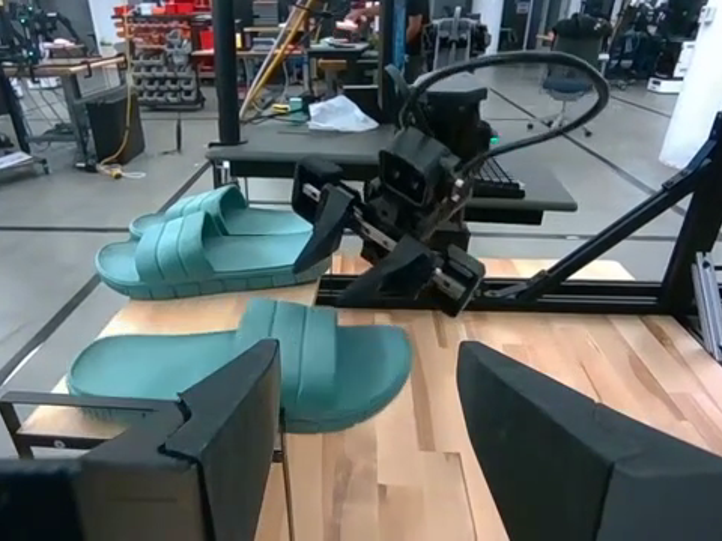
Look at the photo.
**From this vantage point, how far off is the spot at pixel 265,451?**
0.088m

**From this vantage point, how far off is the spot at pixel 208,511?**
0.059m

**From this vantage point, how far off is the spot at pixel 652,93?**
6.097m

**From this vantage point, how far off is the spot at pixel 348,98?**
1.256m

